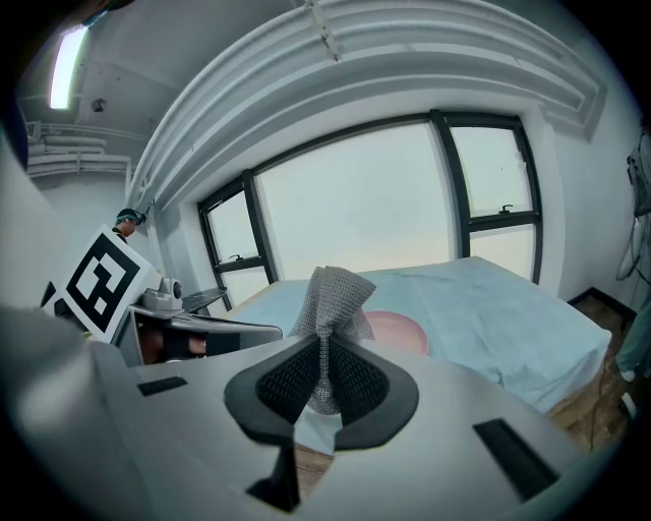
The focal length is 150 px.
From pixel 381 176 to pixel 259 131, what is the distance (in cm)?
99.2

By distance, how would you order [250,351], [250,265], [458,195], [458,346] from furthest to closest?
[250,265] > [458,195] > [458,346] > [250,351]

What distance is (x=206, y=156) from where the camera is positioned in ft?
3.57

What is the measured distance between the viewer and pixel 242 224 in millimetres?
1561

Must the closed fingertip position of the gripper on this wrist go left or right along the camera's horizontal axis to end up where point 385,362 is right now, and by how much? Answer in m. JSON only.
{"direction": "right", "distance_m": 0.036}

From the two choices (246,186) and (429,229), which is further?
(246,186)

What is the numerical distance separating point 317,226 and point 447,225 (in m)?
1.04

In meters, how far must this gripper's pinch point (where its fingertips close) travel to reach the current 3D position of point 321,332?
0.009

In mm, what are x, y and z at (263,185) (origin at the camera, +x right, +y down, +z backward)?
(-609, -726, -1390)

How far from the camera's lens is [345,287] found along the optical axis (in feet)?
0.35

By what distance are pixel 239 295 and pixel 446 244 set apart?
7.455ft

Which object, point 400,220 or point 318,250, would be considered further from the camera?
point 318,250

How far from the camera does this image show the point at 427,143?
87.4cm

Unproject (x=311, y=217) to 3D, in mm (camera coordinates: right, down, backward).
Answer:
(-115, -358, -1306)

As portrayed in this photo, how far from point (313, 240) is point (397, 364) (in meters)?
1.31

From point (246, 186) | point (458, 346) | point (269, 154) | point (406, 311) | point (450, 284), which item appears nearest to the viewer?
point (458, 346)

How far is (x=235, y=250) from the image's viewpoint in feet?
5.54

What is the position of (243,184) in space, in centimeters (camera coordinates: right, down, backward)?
(-84.4, -76.6, -139.7)

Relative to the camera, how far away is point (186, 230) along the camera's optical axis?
1501 mm

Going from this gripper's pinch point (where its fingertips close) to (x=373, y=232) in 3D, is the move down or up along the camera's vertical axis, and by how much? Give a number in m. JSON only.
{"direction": "up", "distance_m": 0.257}

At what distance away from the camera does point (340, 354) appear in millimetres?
86

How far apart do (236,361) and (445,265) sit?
947 millimetres

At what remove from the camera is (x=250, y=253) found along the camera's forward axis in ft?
5.29

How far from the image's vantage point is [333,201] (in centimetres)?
121.9

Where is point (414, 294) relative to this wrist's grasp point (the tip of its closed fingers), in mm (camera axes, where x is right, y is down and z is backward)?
(348, 85, -423)

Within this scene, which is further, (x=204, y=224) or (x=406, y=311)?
(x=204, y=224)

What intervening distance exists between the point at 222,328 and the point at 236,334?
1.3 centimetres
